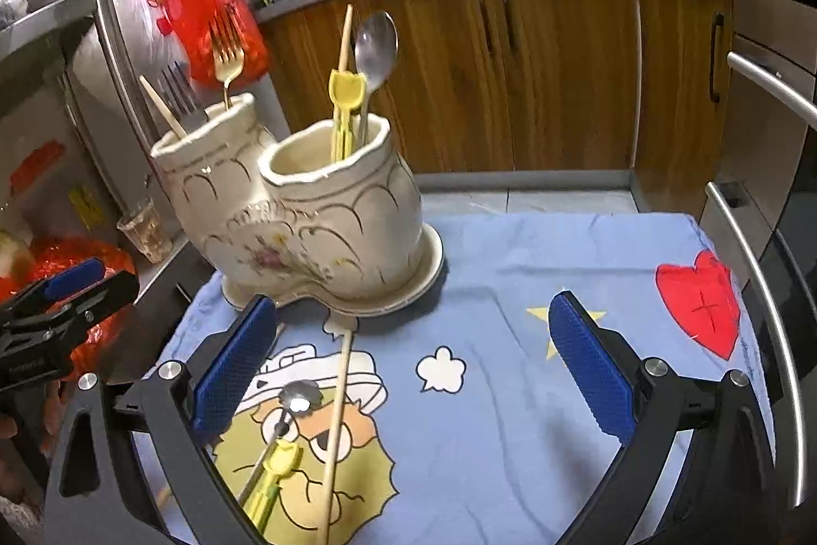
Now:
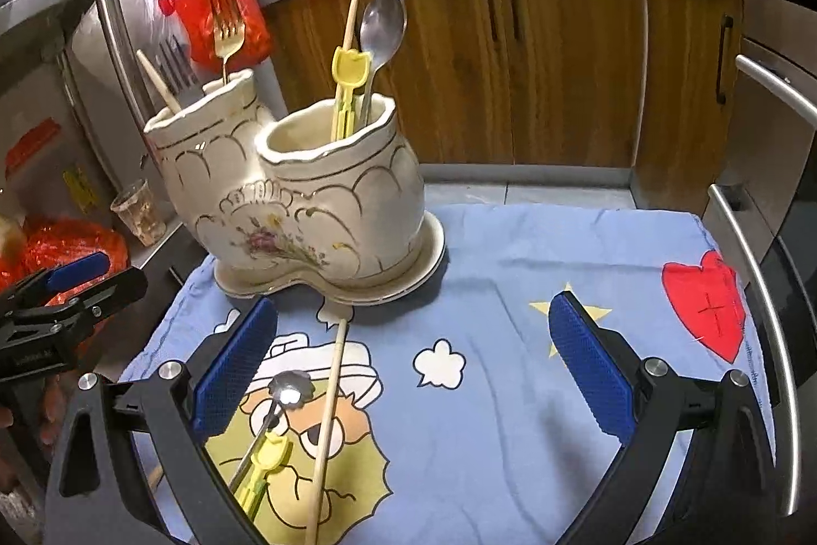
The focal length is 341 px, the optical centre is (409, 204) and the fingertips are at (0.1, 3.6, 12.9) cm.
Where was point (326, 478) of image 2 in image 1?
[336, 481]
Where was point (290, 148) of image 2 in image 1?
[292, 170]
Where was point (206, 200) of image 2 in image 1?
[213, 220]
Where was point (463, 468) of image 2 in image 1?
[465, 471]
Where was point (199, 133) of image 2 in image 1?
[204, 157]
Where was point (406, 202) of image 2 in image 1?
[404, 217]
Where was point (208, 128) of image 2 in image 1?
[213, 152]
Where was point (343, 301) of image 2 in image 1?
[348, 313]
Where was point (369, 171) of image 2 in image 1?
[368, 189]
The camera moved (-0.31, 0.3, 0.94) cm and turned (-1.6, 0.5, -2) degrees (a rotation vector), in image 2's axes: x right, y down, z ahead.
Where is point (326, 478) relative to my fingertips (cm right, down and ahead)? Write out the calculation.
Match in image 1: (336, 481)
Lens distortion: too large to triangulate
Depth ≈ 12.9 cm
Right of the camera ≈ -4.2 cm
Down from the camera ≈ 14.1 cm
Offset = (right, down, depth) − fingertips = (-4.2, 14.1, 12.9) − (0.1, 3.6, 12.9) = (-4.3, 10.5, 0.0) cm
Between the fingers? no
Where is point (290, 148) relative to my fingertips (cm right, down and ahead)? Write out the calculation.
Match in image 1: (292, 170)
Lens distortion: small
With the camera's turn undone = (292, 170) rotated by (1.6, -0.5, 2) degrees = (290, 156)
Parallax in y = 156 − 148 = 8 px, too small to triangulate
Depth ≈ 19.8 cm
Right of the camera ≈ -7.3 cm
Down from the camera ≈ -3.5 cm
Offset = (right, down, depth) − fingertips = (-7.3, -3.5, 19.8) − (0.1, 3.6, 12.9) = (-7.4, -7.1, 6.9) cm
Between the fingers? no
